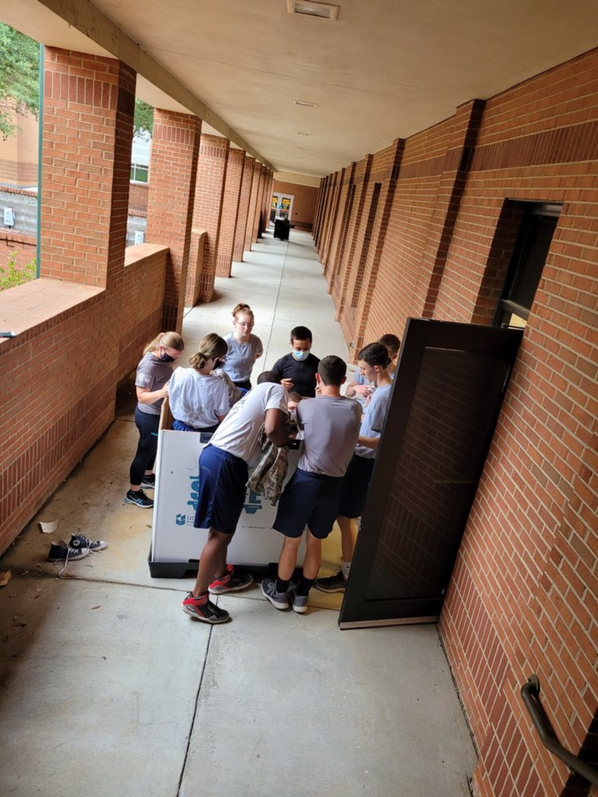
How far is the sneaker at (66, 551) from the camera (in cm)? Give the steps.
Edges: (48, 553), (90, 552)
Real size across the line of sight ≈ 31.8 cm
Size in the image = √((90 − 48)² + (553 − 552)²) = 42 px
Focal length ≈ 570 px
Distance from the camera = focal length × real size ÷ size in the image = 570 × 31.8 ÷ 42 = 431.6 cm
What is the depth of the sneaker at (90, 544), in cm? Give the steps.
Edges: (69, 540), (107, 546)
Real size across the line of sight ≈ 30.1 cm
Size in the image = √((107 − 69)² + (546 − 540)²) = 38 px
Distance from the camera = focal length × real size ÷ size in the image = 570 × 30.1 ÷ 38 = 451.5 cm
